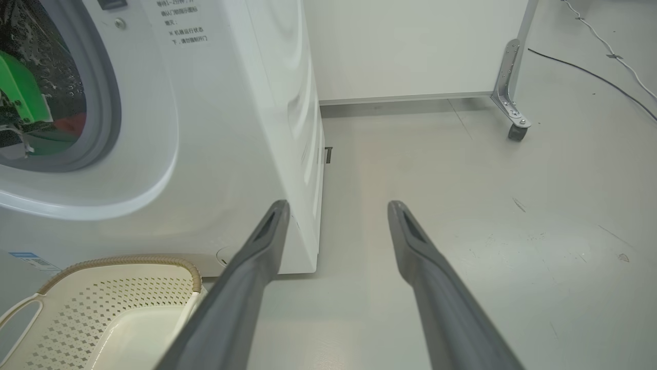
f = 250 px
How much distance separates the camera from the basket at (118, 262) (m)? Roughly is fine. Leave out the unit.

0.37

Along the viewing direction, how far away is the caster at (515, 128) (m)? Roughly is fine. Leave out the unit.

0.66

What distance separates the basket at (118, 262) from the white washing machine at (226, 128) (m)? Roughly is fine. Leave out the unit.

0.30

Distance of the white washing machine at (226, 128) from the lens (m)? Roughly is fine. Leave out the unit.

0.24

